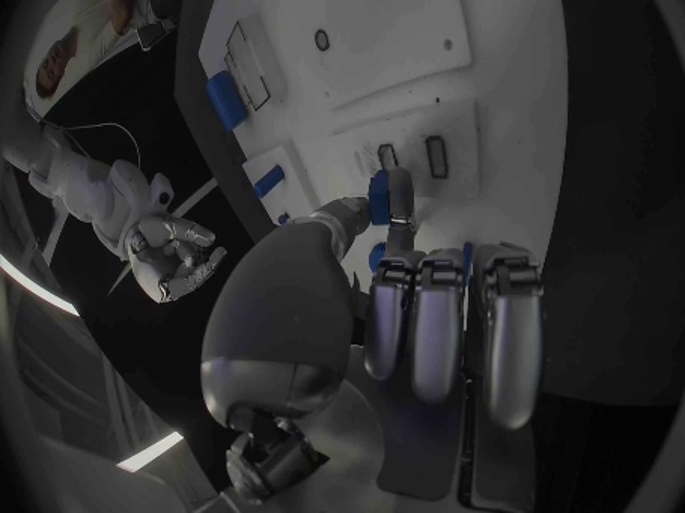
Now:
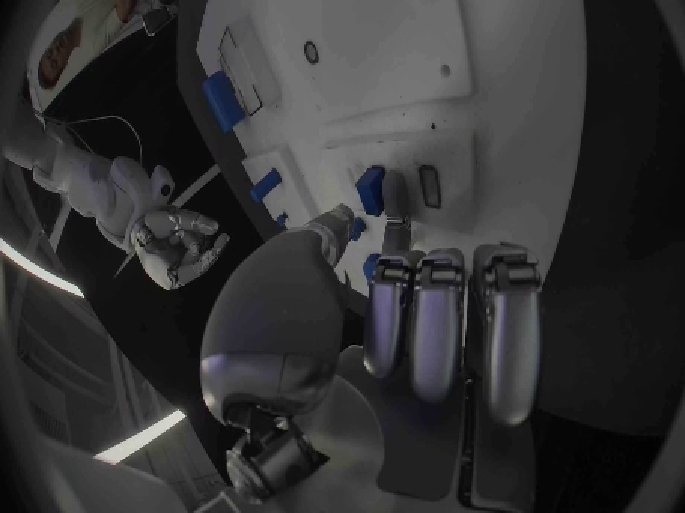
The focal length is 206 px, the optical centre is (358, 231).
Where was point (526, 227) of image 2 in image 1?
[528, 189]
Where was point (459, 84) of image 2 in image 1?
[461, 56]
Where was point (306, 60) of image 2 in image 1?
[316, 48]
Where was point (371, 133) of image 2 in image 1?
[378, 114]
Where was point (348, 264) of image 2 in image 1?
[354, 258]
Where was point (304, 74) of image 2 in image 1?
[314, 62]
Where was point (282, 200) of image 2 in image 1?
[283, 199]
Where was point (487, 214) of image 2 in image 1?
[491, 181]
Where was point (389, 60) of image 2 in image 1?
[397, 41]
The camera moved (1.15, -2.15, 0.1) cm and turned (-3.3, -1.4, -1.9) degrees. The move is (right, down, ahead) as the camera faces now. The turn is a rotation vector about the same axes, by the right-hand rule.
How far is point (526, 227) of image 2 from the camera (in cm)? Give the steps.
Match in image 1: (528, 189)
Lens distortion: too large to triangulate
Depth ≈ 9.5 cm
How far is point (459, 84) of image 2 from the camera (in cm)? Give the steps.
Match in image 1: (461, 56)
Lens distortion: too large to triangulate
Depth ≈ 7.4 cm
